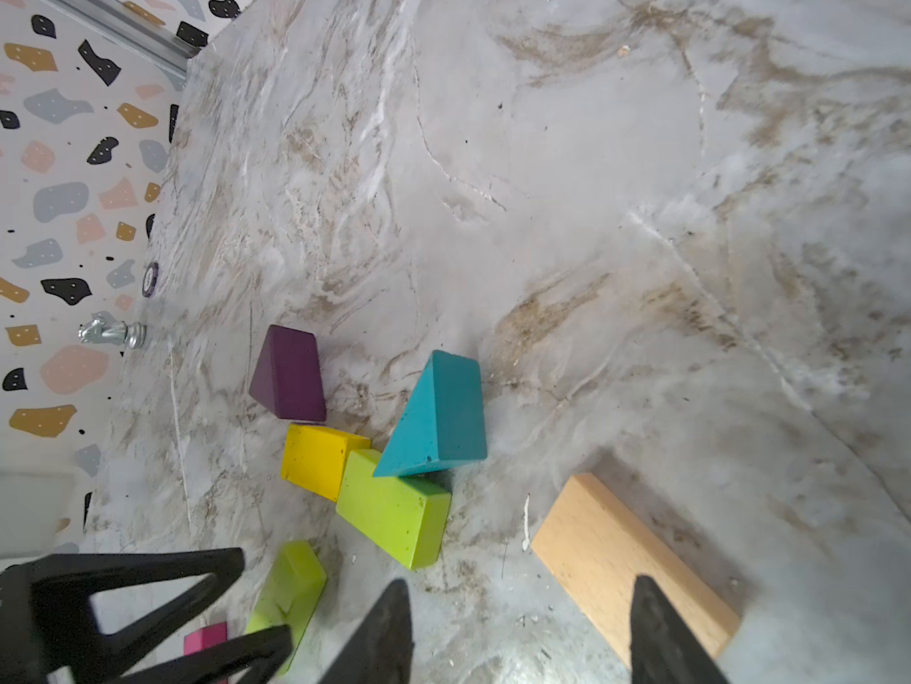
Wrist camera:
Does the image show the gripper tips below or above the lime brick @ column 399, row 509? below
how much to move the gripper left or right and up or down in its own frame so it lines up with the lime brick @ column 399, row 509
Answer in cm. 5.4 centimeters to the left and 5.7 centimeters down
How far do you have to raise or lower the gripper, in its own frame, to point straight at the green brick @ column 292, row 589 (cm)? 11.8 centimeters down
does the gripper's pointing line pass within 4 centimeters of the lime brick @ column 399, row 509 no
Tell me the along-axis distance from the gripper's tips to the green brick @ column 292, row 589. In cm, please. about 9.0 centimeters
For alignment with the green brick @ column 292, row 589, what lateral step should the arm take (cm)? 11.8 centimeters to the left
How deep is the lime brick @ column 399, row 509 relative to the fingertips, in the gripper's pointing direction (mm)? about 81 millimeters
